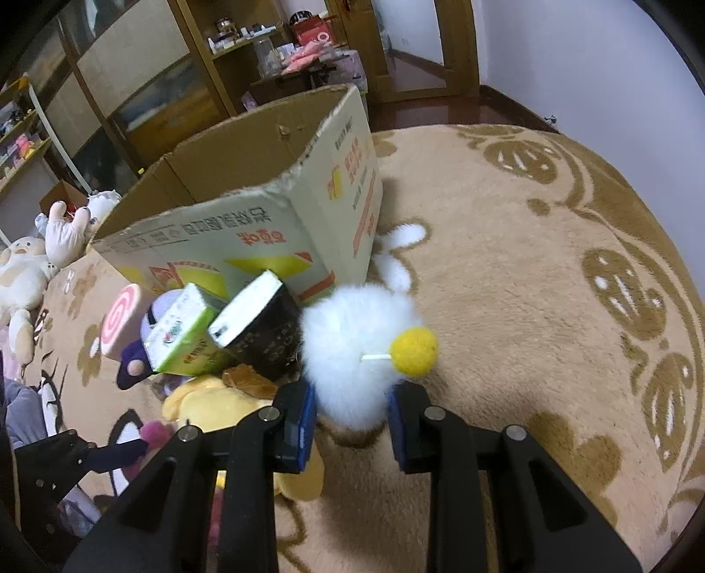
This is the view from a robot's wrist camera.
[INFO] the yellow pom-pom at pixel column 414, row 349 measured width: 15 mm
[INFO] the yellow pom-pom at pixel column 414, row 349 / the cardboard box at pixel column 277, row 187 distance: 76 mm
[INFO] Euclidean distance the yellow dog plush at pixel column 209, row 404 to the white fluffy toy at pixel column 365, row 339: 99 mm
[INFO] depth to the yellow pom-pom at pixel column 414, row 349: 81 mm
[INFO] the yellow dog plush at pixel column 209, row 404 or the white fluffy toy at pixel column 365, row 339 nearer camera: the white fluffy toy
